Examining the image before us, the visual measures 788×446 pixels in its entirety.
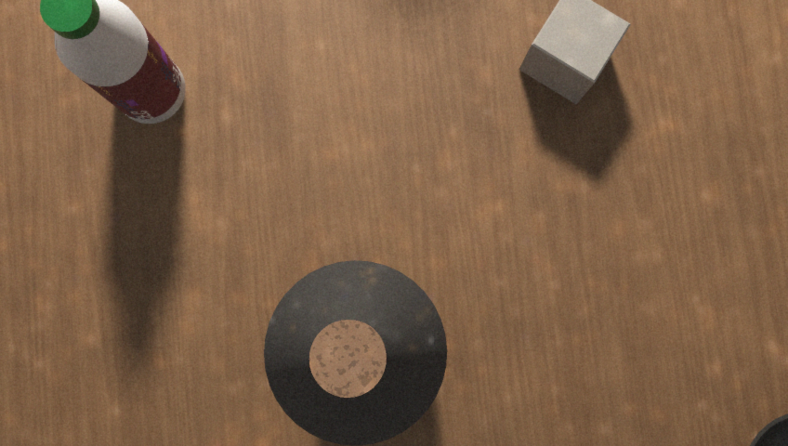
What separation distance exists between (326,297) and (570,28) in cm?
32.2

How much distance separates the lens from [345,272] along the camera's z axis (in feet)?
1.32

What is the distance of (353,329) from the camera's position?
0.33 m

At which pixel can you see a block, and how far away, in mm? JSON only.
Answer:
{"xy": [573, 47], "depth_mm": 606}

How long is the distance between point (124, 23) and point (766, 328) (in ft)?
1.65

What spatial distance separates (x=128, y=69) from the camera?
0.55m

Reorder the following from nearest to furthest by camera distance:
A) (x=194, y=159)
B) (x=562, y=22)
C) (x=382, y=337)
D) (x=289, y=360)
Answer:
(x=382, y=337)
(x=289, y=360)
(x=562, y=22)
(x=194, y=159)

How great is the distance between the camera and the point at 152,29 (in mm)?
669

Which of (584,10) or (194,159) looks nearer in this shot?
(584,10)

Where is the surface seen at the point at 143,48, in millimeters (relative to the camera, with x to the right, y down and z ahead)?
(-161, -112, 552)

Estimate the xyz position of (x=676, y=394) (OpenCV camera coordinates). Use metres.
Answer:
(0.210, 0.128, 0.639)

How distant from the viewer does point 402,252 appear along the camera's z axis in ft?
2.13

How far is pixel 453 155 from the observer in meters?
0.66

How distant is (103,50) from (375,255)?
0.24m

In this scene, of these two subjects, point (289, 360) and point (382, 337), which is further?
point (289, 360)

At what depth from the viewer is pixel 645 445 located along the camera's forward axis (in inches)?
24.97

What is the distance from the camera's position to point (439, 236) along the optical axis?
0.65 meters

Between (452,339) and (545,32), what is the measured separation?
0.23m
